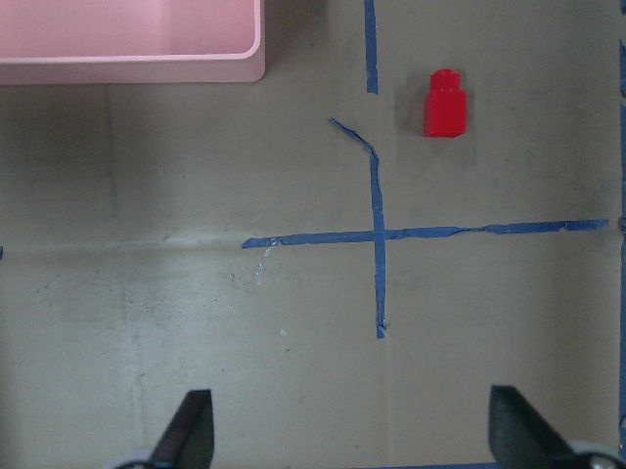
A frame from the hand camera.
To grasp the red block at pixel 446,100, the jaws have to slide right.
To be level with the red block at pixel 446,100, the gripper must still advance 26 centimeters.
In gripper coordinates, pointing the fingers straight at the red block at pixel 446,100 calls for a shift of 10 centimeters to the right and 15 centimeters up.
